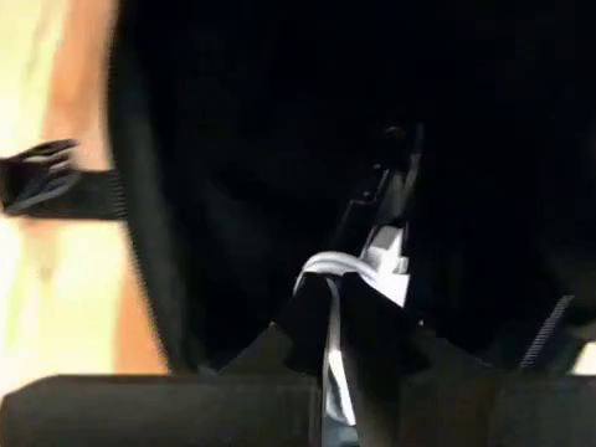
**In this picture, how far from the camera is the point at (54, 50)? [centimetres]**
19.5 cm

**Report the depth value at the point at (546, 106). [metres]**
0.225 m

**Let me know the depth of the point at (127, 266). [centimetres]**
18.9 cm

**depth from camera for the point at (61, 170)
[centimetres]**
18.4 cm

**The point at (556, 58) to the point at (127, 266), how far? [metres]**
0.252 m

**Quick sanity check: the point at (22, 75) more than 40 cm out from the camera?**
no

